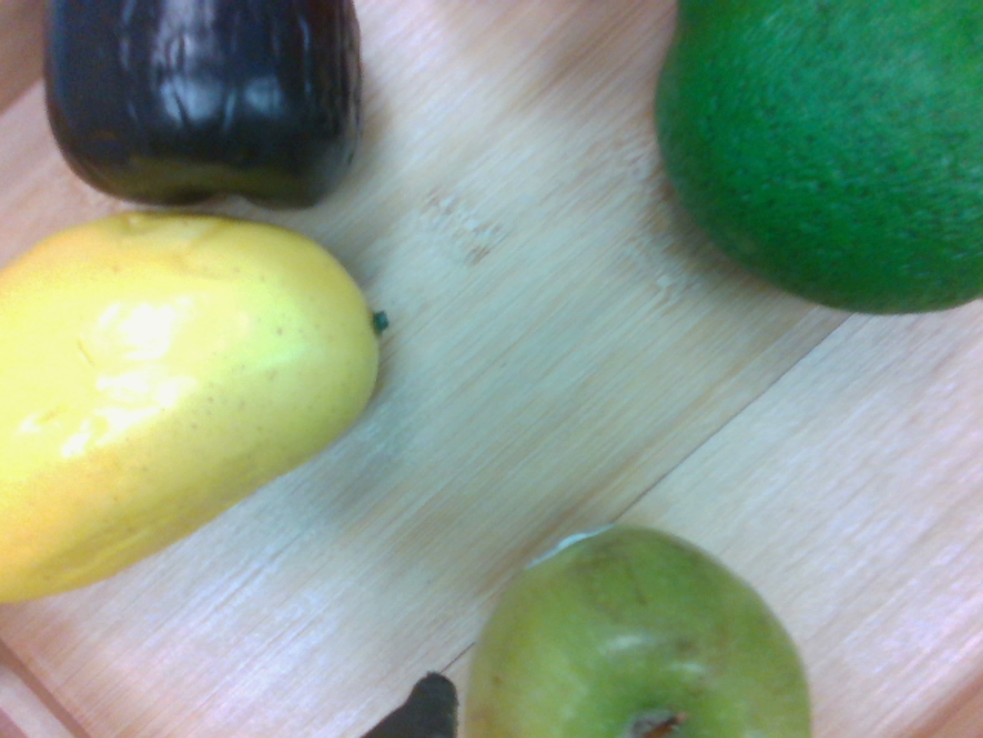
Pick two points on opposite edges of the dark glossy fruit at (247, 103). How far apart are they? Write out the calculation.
Real size ≈ 5.8 cm
Edge pixels: (46, 103), (360, 103)
Apparent size = 360 − 46 = 314 px
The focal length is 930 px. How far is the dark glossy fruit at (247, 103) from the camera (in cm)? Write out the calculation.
Depth = focal length × real size / apparent size = 930 × 5.8 / 314 = 17.2 cm
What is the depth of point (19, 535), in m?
0.172
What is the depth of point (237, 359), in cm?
17.5
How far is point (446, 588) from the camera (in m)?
0.229
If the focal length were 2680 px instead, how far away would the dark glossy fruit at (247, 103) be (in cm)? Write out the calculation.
Depth = focal length × real size / apparent size = 2680 × 5.8 / 314 = 49.5 cm
